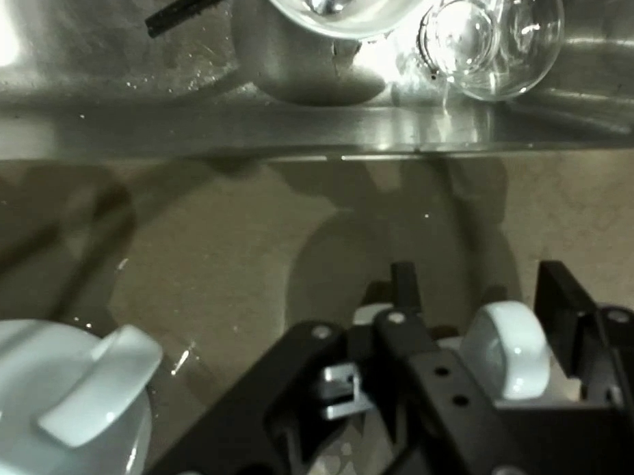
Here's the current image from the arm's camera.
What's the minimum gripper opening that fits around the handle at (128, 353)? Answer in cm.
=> around 1.3 centimetres
